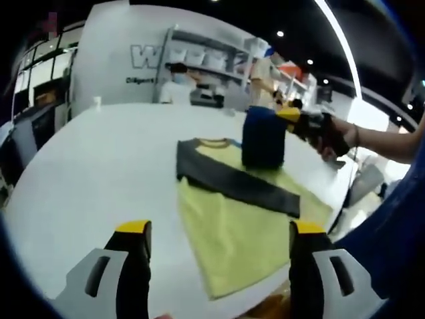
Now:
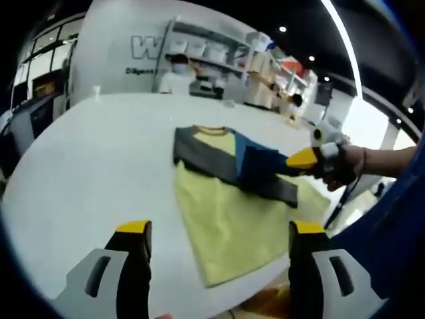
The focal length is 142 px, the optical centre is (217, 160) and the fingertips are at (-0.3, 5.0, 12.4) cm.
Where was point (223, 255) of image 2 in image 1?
[227, 268]
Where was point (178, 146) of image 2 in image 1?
[181, 161]
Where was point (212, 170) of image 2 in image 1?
[216, 185]
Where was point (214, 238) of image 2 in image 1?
[218, 252]
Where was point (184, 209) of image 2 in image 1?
[189, 225]
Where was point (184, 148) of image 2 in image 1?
[187, 164]
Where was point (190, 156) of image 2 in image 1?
[193, 171]
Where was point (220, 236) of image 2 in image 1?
[223, 250]
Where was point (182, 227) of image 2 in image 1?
[186, 243]
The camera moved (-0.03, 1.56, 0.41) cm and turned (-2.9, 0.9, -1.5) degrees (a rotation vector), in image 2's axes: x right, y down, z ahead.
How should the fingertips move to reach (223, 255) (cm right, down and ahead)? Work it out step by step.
In image 1: (227, 268)
Lens distortion: too large to triangulate
Depth ≈ 15.0 cm
Right of the camera ≈ 0.8 cm
Down from the camera ≈ 12.0 cm
Offset = (right, down, depth) - fingertips = (0.8, 12.0, 15.0) - (-0.3, 5.0, 12.4) = (1.1, 7.0, 2.6) cm
Would the fingertips close on that exact spot? no
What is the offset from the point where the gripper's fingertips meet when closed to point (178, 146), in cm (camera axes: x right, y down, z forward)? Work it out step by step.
In image 1: (181, 161)
Lens distortion: small
With the camera's turn undone = (181, 161) rotated by (2.9, -0.9, 1.5) degrees = (179, 153)
Shift in y = 153 - 146 = 7 px, too small to triangulate
Depth ≈ 32.5 cm
Right of the camera ≈ -9.1 cm
Down from the camera ≈ -3.1 cm
Offset = (right, down, depth) - fingertips = (-9.1, -3.1, 32.5) - (-0.3, 5.0, 12.4) = (-8.8, -8.1, 20.1) cm
Would the fingertips close on that exact spot? no
